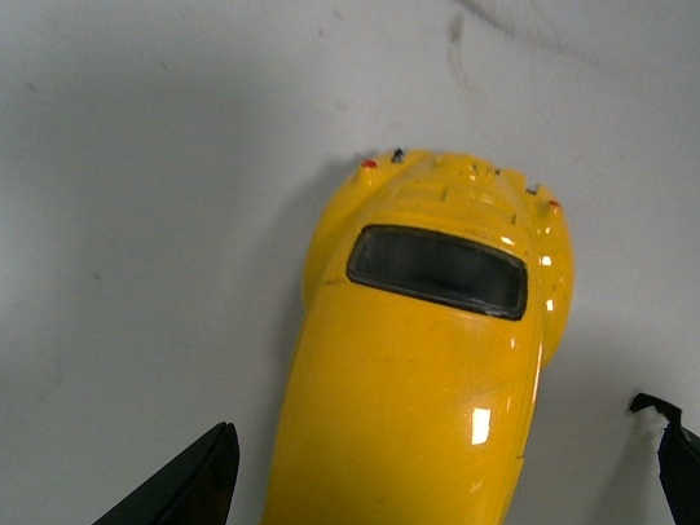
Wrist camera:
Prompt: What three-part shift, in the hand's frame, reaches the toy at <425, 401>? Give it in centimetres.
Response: Relative to the gripper's fingertips, the toy at <425, 401> is positioned 0.4 centimetres to the left, 2.3 centimetres up and 2.1 centimetres back.

